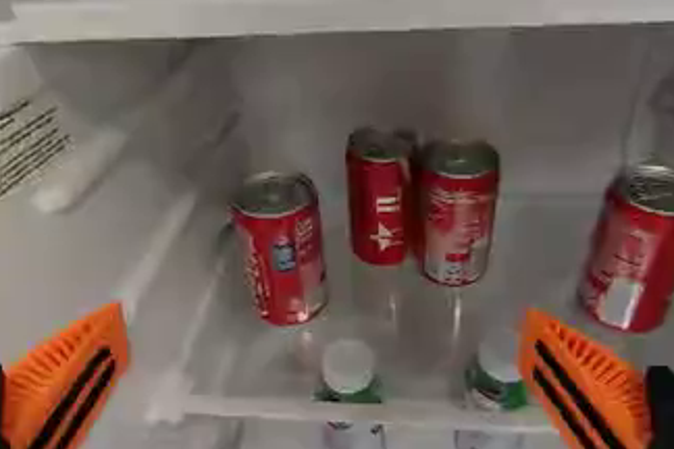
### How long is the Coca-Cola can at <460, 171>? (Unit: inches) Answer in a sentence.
That's around 4.2 in.

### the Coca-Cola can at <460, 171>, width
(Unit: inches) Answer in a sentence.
That'd be about 2.0 in.

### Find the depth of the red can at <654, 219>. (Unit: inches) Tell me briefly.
Roughly 11.5 in from the viewpoint.

